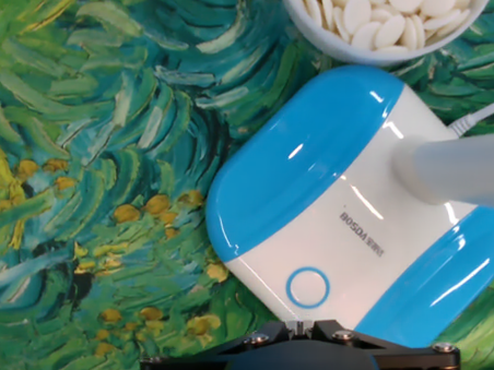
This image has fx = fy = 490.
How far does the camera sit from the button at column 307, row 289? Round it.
I'd estimate 30 centimeters.
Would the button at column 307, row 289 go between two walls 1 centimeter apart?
no
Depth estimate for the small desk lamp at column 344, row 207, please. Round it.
It's 30 centimeters away.
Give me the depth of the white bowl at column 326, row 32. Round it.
The white bowl at column 326, row 32 sits about 27 centimeters away.
